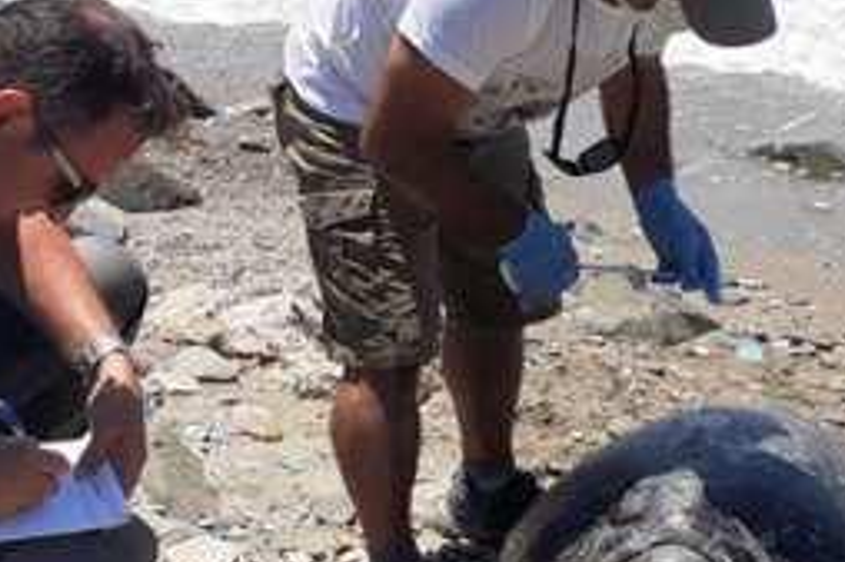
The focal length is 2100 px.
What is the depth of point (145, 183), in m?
5.789
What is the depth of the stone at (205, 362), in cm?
447.3
